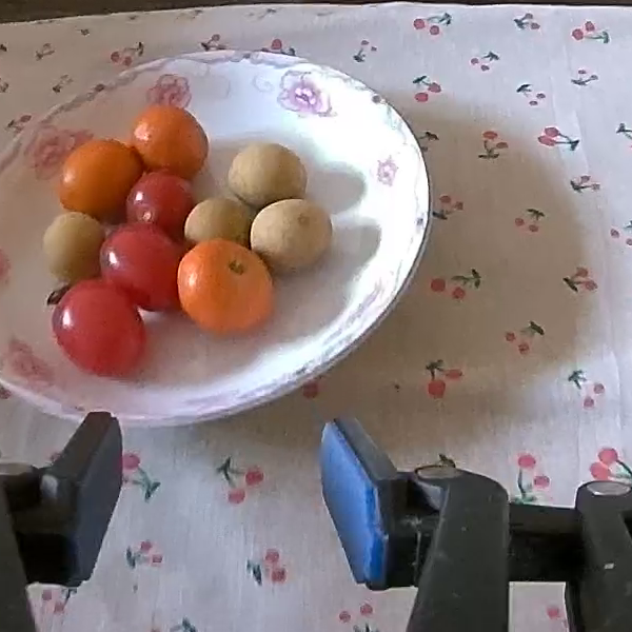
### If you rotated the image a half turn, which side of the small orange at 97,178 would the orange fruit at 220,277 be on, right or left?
left

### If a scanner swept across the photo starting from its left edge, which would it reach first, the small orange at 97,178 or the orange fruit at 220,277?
the small orange

